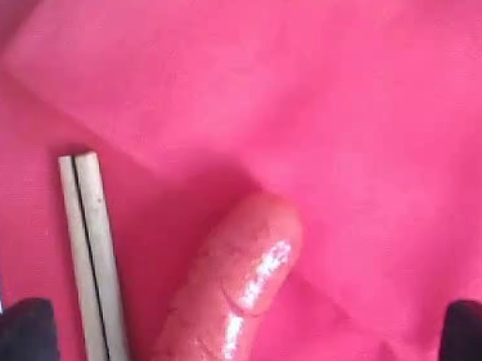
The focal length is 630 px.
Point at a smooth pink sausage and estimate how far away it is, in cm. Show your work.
Location: (244, 261)
Edges: (169, 316), (250, 350)
Size in the image = sqrt((250 - 169)**2 + (350 - 316)**2) = 88 px
Real size ~ 2.6 cm
Distance from the camera = focal length * real size / size in the image = 630 * 2.6 / 88 = 18.6 cm
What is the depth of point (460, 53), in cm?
19.7
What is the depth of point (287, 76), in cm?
20.2
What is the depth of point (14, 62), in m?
0.208
